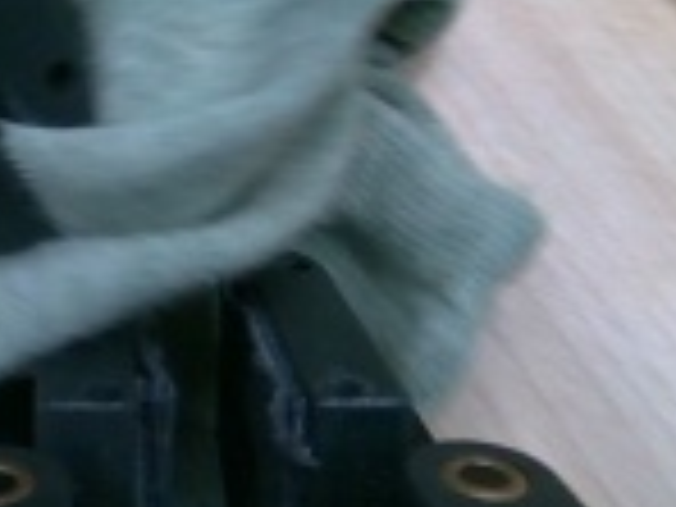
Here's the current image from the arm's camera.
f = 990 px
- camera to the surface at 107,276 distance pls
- 2.6 in
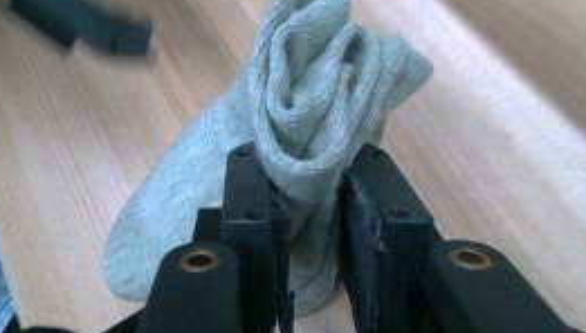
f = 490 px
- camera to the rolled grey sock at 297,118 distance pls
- 3.3 in
